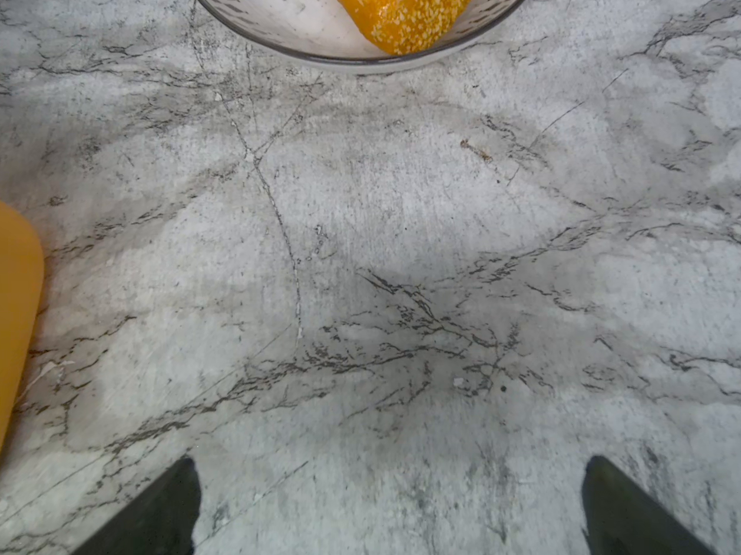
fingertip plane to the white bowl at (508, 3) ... 17 centimetres
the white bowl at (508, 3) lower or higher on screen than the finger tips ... higher
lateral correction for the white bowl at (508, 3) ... right
